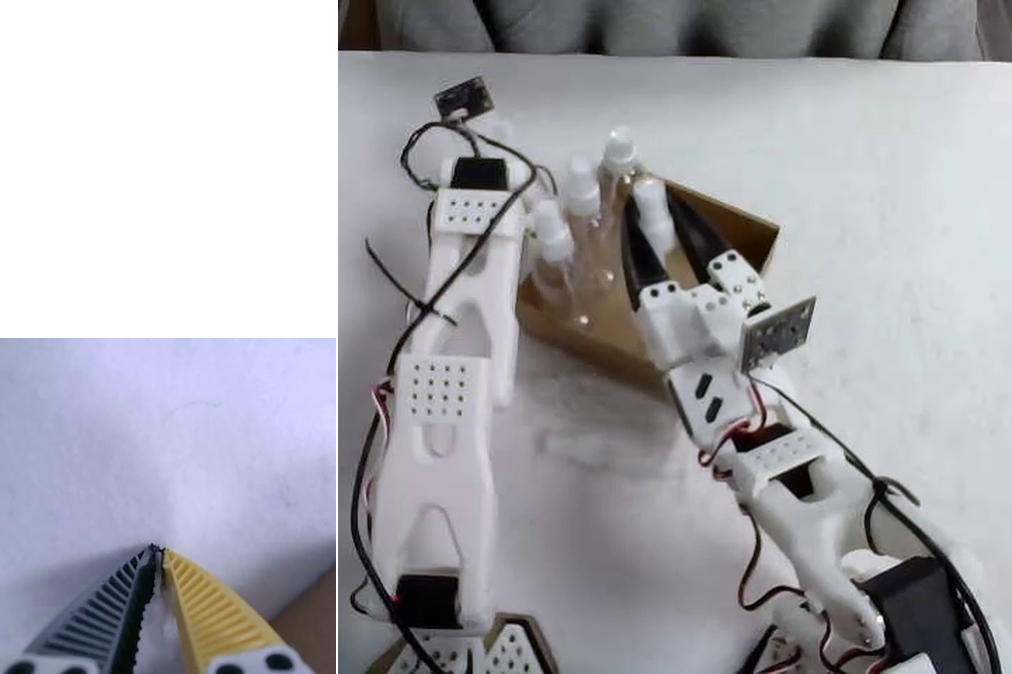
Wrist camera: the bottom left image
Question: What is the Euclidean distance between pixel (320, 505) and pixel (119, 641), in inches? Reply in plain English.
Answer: The 3D distance between pixel (320, 505) and pixel (119, 641) comes to 4.3 inches.

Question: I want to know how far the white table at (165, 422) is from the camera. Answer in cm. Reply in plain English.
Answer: The camera sees the white table at (165, 422) at a depth of 13.2 centimetres.

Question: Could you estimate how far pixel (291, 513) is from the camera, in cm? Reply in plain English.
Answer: The distance from the camera to pixel (291, 513) is 14.3 centimetres.

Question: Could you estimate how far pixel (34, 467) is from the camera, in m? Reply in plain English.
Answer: The depth of pixel (34, 467) is 0.131 metres.

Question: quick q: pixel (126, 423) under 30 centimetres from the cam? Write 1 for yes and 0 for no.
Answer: 1

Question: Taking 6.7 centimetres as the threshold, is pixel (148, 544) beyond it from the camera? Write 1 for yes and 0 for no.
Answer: 1

